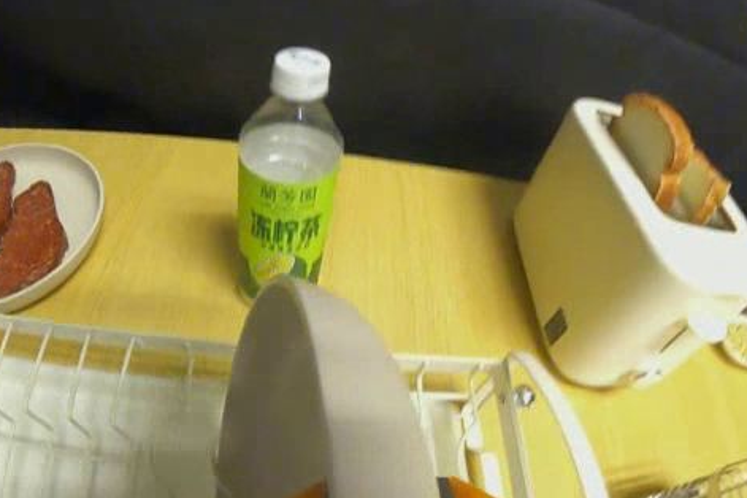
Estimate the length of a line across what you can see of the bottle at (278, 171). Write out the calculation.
True span: about 5.8 cm
Edge pixels: (237, 171), (340, 171)
Span in the image = 340 - 237 = 103 px
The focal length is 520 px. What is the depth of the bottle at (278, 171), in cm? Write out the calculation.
Distance = focal length * true span / span in the image = 520 * 5.8 / 103 = 29.3 cm
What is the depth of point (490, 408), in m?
0.364
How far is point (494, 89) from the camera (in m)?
0.547
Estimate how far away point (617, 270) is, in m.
0.321
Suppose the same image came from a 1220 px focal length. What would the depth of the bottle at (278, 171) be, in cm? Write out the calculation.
Distance = focal length * true span / span in the image = 1220 * 5.8 / 103 = 68.7 cm
